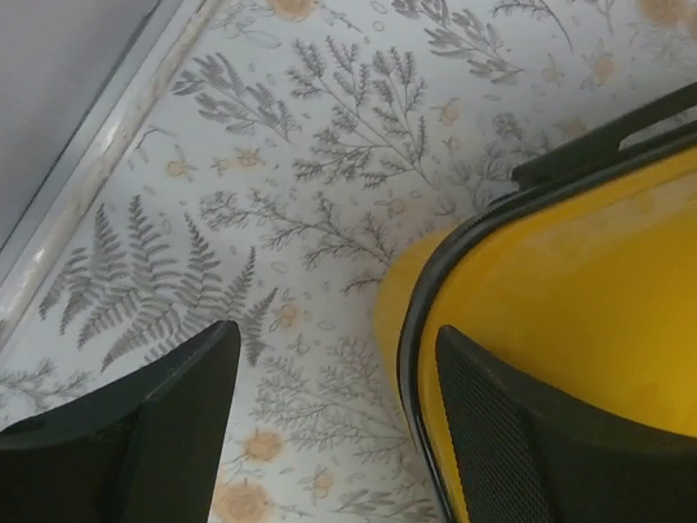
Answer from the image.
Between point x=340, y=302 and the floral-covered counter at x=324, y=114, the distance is 11 cm.
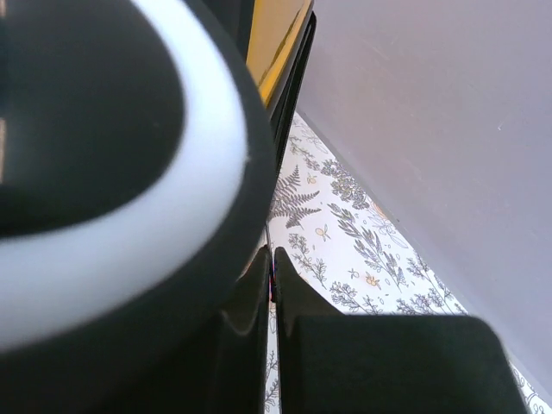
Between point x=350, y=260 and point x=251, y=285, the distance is 22 cm.
